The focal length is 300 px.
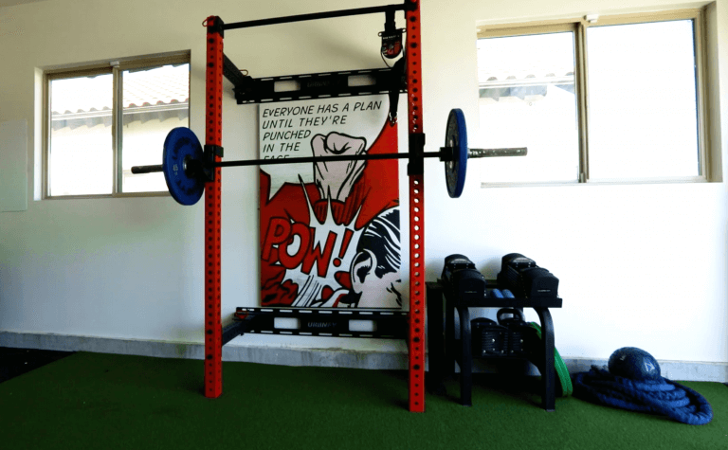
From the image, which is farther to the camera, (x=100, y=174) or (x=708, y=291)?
(x=100, y=174)

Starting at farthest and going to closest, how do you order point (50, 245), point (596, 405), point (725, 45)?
1. point (50, 245)
2. point (725, 45)
3. point (596, 405)

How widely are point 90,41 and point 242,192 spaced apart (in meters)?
1.66

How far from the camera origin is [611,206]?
5.70 ft

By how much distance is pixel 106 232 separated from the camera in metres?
2.15

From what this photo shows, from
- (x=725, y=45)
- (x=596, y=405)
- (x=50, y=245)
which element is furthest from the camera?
(x=50, y=245)

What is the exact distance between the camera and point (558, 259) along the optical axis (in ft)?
5.80

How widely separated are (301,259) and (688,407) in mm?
2052

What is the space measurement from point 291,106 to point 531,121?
152cm

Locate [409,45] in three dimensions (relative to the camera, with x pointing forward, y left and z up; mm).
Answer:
(1386, -208, 832)

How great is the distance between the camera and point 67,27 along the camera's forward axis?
2.22 meters

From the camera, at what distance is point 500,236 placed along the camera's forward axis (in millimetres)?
1803

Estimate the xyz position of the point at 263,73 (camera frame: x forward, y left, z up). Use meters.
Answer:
(1.98, 0.66, 1.00)

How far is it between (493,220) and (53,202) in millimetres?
3106

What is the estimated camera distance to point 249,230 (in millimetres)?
1975

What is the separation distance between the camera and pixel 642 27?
5.98ft

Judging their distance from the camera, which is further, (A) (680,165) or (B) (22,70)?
(B) (22,70)

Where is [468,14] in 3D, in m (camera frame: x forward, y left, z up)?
(1.83, -0.64, 1.28)

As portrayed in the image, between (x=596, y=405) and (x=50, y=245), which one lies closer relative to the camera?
(x=596, y=405)

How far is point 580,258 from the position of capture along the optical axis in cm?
175

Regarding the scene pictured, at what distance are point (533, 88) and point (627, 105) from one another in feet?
1.79

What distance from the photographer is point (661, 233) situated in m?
1.71

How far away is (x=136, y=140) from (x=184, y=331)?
4.72ft
